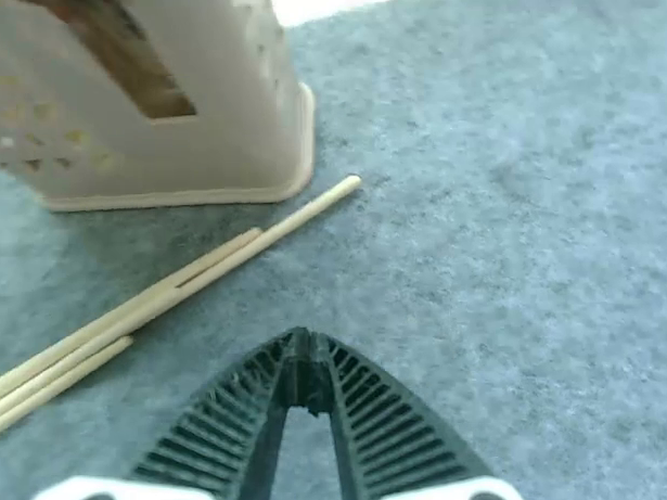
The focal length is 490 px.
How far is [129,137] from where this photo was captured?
19.2 cm

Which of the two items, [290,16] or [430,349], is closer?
[430,349]

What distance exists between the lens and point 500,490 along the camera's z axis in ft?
0.24

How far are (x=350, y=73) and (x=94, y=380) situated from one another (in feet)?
0.61

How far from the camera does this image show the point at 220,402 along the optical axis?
0.321ft

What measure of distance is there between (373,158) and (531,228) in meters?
0.08

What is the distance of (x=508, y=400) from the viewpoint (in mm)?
175

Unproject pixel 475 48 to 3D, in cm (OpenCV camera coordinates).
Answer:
(7.2, -10.2, 24.8)

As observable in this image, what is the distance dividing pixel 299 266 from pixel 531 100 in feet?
0.44

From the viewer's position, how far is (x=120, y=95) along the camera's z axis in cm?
17.1

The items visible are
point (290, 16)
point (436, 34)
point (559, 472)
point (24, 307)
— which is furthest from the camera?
point (290, 16)

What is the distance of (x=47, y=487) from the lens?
0.19 m

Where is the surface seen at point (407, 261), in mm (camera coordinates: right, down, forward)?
(31, 5, 204)

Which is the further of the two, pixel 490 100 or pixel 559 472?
pixel 490 100

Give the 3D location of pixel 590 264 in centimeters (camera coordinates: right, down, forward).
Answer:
(10.1, 0.6, 19.1)

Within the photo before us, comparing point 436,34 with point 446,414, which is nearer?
point 446,414

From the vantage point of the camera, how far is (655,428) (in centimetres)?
16.3

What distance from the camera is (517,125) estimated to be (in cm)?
22.4

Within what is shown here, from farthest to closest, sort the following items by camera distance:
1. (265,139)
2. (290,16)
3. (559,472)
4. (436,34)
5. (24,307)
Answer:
(290,16)
(436,34)
(24,307)
(265,139)
(559,472)

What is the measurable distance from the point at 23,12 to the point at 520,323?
19.1 cm

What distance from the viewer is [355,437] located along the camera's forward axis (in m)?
0.09

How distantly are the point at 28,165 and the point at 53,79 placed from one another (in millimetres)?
67
